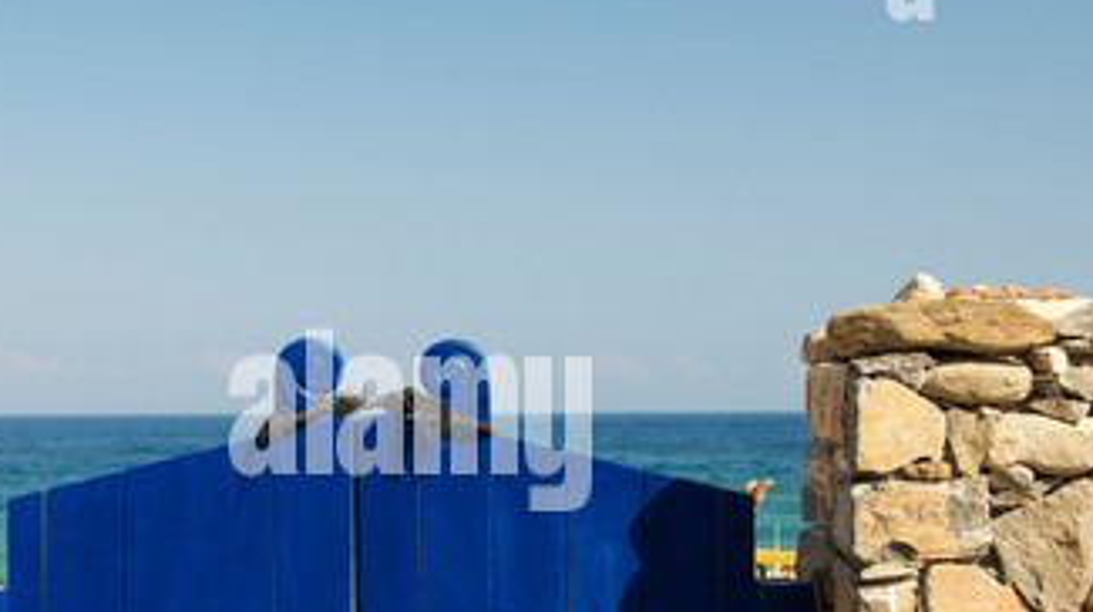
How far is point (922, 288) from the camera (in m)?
2.67
